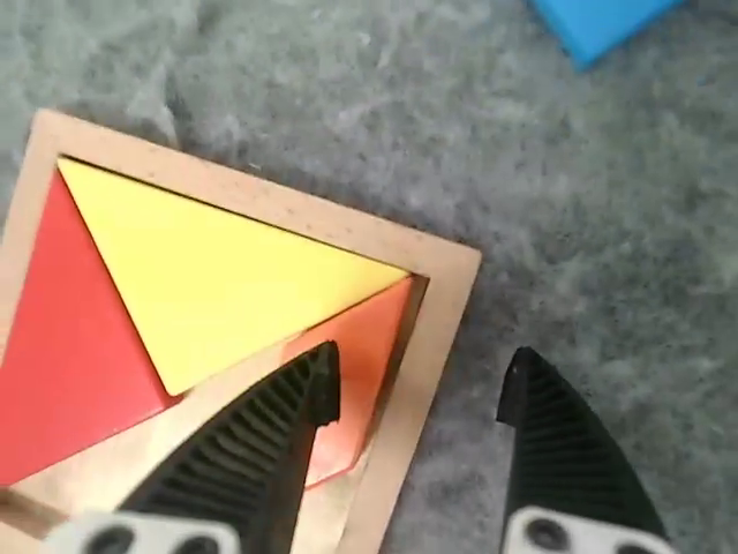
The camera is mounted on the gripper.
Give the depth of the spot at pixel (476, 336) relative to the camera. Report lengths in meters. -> The spot at pixel (476, 336) sits about 0.129m away.
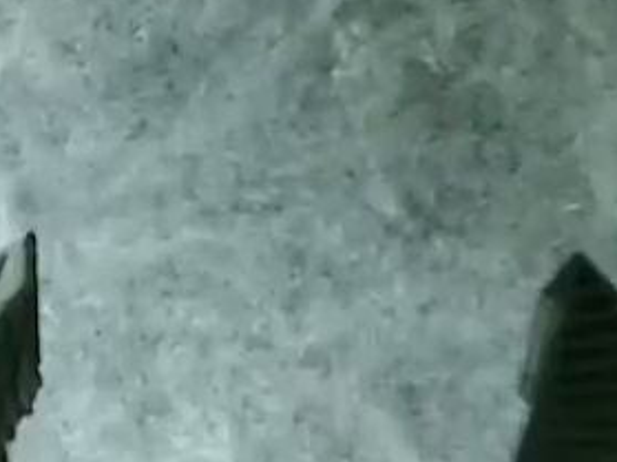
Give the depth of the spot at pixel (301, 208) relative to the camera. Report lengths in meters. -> The spot at pixel (301, 208) sits about 0.151m away.
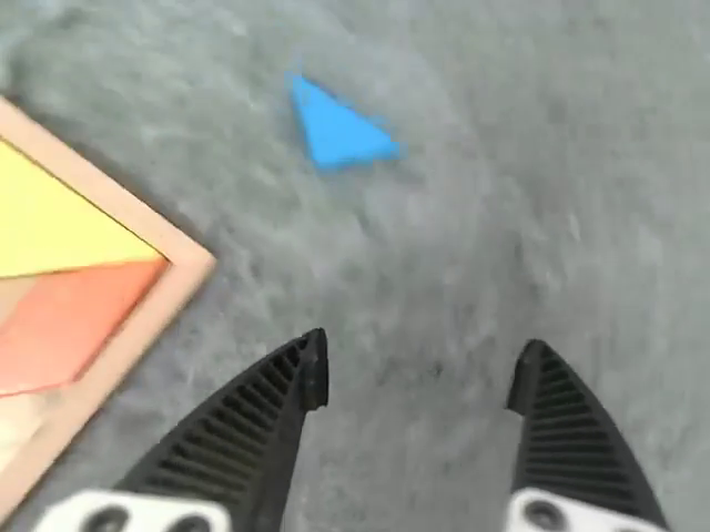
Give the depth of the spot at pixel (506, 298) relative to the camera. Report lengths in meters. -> The spot at pixel (506, 298) sits about 0.198m away.
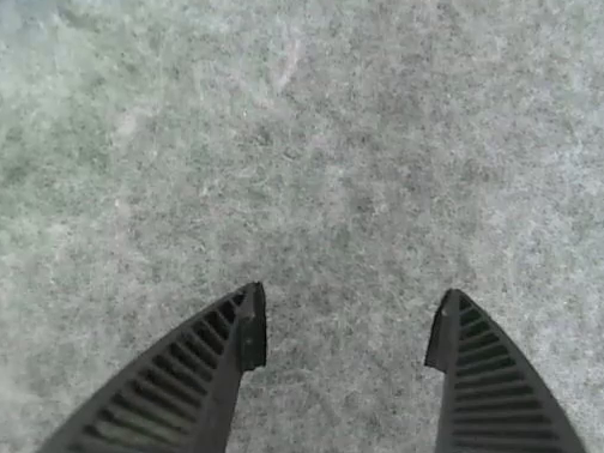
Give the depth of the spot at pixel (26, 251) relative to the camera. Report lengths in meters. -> The spot at pixel (26, 251) sits about 0.140m away.
